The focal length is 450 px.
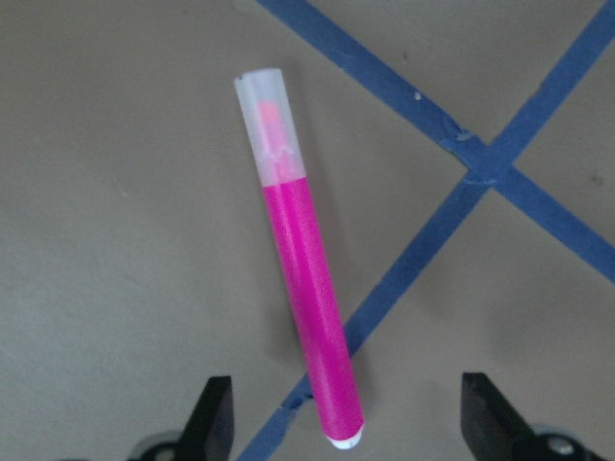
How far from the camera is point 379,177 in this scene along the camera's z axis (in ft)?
0.517

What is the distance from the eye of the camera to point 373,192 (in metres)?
0.159

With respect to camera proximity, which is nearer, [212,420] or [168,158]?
[212,420]

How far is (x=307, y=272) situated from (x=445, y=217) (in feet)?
0.173

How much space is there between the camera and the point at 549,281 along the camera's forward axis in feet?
0.535

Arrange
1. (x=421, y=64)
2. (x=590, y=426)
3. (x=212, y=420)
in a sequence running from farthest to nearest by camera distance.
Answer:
(x=590, y=426) → (x=421, y=64) → (x=212, y=420)

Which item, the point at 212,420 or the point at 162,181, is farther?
the point at 162,181

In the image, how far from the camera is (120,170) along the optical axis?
6.25 inches

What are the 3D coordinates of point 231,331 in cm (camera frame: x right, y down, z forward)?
(-2.8, 3.8, 16.9)

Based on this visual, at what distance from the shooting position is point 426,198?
159mm

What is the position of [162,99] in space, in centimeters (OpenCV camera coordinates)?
(-4.9, -4.5, 15.4)

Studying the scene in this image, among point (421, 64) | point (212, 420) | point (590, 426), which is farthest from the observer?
point (590, 426)

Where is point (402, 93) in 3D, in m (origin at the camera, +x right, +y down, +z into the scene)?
(0.032, -0.046, 0.152)

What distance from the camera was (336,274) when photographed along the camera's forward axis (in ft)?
0.540

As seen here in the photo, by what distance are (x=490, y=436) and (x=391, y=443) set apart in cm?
6.2

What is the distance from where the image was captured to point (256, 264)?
0.539ft

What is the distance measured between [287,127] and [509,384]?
4.96 inches

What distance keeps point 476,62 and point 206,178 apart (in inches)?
3.91

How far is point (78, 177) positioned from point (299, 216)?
0.260ft

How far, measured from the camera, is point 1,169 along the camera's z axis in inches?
6.27

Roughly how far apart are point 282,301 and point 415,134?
7.6 centimetres

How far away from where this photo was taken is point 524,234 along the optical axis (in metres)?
0.160
